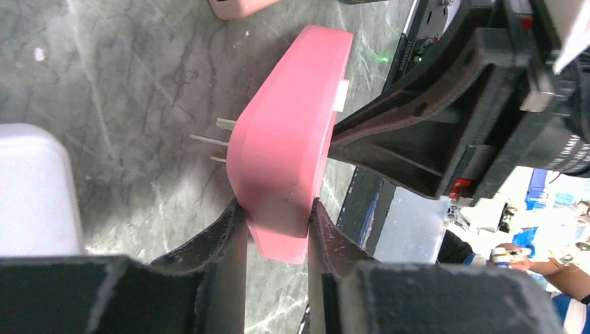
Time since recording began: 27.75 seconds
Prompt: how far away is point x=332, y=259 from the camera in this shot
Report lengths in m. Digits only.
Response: 0.076

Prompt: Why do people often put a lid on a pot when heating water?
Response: A lid keeps heat in, so the water boils sooner.

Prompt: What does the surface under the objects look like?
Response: It is a grey, marble-like surface with lighter veins and specks.

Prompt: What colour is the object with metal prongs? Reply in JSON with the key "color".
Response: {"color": "pink"}

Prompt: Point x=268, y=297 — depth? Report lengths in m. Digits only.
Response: 0.242

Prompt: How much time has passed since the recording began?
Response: 27.75 seconds have passed since the recording began.

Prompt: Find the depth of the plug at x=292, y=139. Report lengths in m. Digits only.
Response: 0.096

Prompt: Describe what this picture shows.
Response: A black gripper holds a pink plug with metal prongs above a grey marbled surface, with another black robotic gripper reaching in from the right and a cluttered background beyond.

